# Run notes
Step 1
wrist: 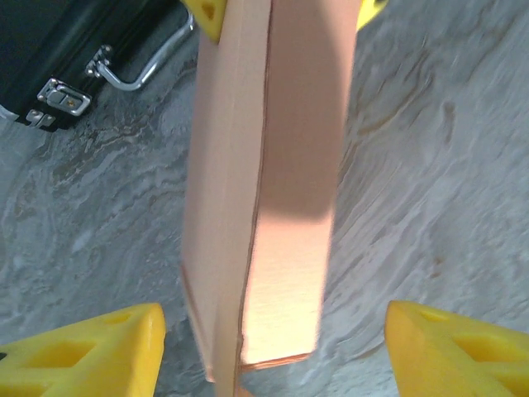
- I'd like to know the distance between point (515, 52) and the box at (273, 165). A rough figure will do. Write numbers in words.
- Six inches
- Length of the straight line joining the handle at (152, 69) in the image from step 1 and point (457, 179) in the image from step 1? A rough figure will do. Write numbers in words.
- Ten inches
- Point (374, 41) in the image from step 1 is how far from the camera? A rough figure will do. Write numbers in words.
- Eight inches
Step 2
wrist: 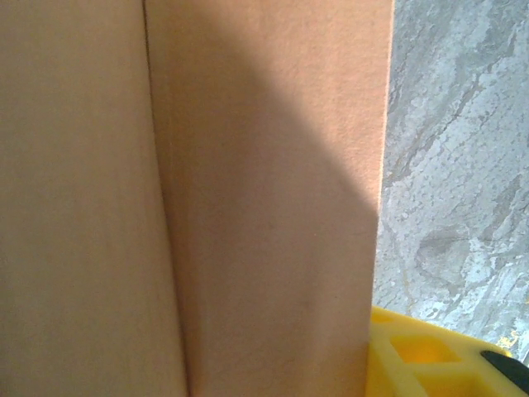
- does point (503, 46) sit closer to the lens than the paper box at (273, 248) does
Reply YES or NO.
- NO
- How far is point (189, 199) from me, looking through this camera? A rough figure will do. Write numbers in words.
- Two inches
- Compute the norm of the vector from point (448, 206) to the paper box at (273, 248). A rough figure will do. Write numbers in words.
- Six inches
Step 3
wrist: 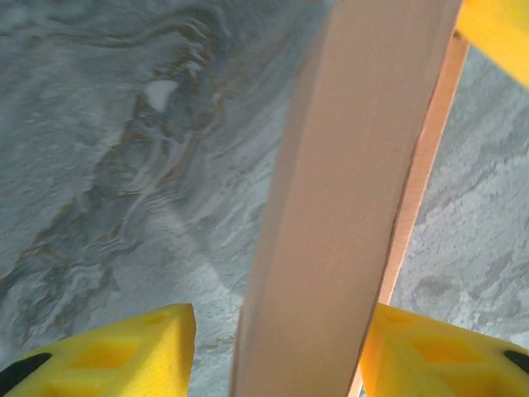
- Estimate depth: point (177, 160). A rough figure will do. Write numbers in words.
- Eight inches
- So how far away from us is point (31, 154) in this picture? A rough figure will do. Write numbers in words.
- Nine inches
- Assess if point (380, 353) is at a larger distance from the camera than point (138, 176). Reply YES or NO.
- NO
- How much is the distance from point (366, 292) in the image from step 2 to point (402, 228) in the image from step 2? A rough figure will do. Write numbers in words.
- Five inches
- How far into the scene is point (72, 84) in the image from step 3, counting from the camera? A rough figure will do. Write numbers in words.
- Eight inches
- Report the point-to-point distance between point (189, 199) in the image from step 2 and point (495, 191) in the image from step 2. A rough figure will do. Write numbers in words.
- Seven inches
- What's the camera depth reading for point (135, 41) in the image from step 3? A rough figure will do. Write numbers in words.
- Eight inches
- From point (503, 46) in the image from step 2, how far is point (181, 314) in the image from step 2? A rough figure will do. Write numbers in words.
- Seven inches
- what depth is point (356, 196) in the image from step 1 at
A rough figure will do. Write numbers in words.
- Eight inches
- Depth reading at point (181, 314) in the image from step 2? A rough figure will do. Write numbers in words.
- Two inches
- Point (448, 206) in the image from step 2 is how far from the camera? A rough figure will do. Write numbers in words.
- Six inches
